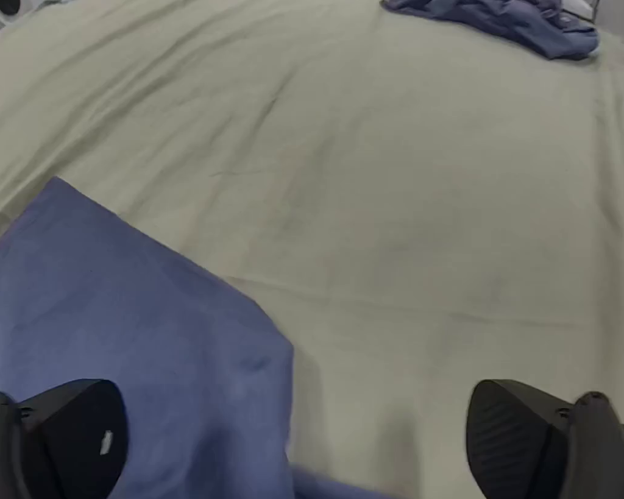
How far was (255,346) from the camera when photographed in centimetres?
14.4

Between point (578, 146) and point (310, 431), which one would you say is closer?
point (310, 431)

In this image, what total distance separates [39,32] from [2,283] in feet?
2.284

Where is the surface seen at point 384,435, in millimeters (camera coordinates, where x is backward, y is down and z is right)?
(-124, 74, 29)

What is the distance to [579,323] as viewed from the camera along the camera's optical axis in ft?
0.487

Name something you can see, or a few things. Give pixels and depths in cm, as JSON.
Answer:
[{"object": "shirt", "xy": [103, 329], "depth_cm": 14.6}]

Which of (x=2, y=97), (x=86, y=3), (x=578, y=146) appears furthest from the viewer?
(x=86, y=3)

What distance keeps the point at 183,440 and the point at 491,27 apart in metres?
0.547

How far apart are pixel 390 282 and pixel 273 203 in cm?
7.9

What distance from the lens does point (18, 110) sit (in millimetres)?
275

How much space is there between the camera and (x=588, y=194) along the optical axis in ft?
0.665

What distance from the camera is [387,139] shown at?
9.01 inches

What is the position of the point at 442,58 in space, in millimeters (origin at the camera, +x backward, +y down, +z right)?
(-315, -200, 141)

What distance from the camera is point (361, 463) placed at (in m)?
0.118

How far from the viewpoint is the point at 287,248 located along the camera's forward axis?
176 mm

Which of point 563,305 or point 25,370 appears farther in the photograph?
point 563,305

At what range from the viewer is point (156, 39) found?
35.4cm

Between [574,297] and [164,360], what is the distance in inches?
8.36
